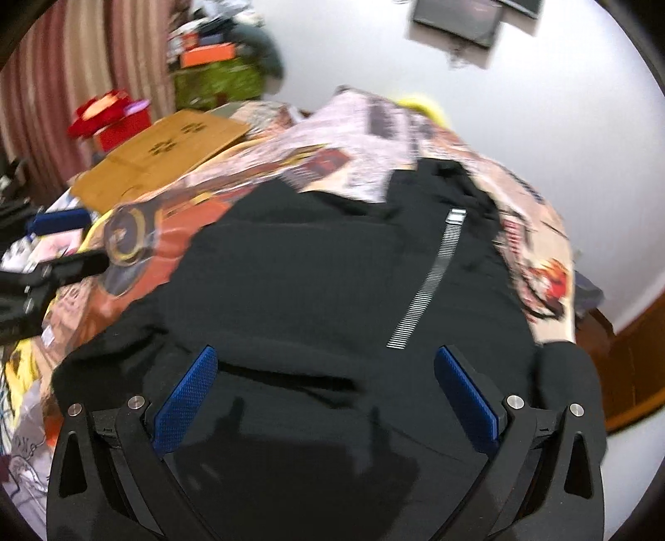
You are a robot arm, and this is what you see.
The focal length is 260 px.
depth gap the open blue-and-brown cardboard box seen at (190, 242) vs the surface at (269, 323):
Not visible.
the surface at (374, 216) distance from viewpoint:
12.0 inches.
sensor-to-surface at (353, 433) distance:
6.8 inches.
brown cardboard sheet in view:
YES.
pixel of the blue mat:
Blue mat not found.
